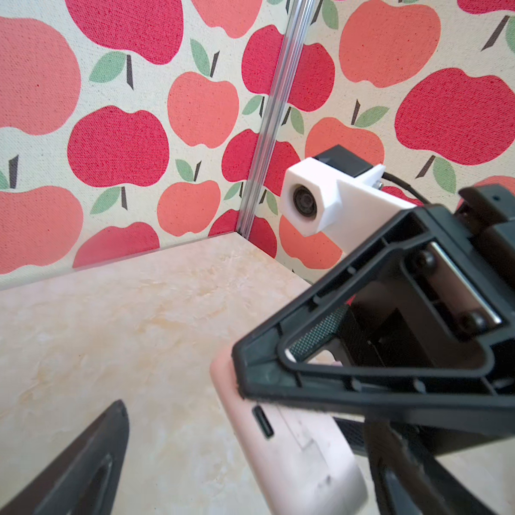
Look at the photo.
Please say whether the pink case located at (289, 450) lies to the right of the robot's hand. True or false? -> True.
